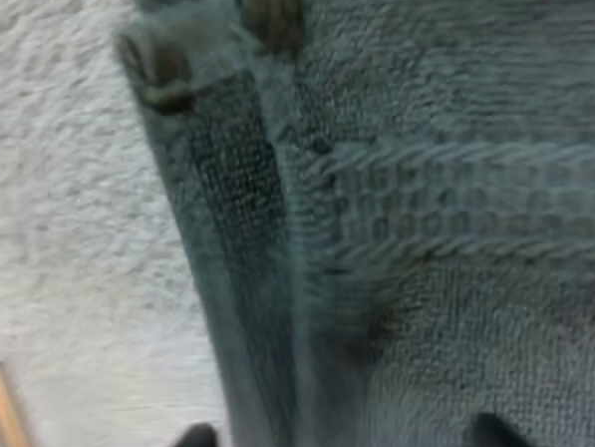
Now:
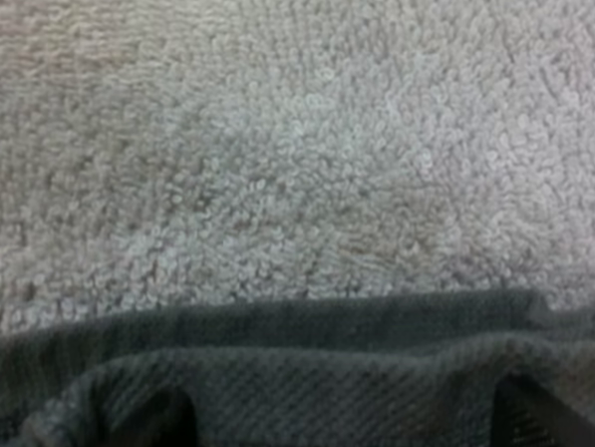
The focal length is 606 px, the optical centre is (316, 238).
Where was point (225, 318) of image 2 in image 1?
out of view
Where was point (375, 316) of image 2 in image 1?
out of view
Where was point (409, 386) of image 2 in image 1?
out of view
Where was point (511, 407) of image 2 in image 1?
out of view
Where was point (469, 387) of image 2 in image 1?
out of view
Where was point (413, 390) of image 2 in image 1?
out of view
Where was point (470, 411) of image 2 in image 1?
out of view
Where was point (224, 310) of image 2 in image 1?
out of view
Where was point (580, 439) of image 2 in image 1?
out of view
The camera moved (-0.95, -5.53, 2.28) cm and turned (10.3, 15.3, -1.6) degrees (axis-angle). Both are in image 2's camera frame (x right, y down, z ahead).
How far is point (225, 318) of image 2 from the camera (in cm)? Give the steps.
In image 1: out of view, so can't triangulate
Depth ≈ 11.3 cm
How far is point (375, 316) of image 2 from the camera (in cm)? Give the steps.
In image 1: out of view, so can't triangulate
Depth ≈ 11.5 cm
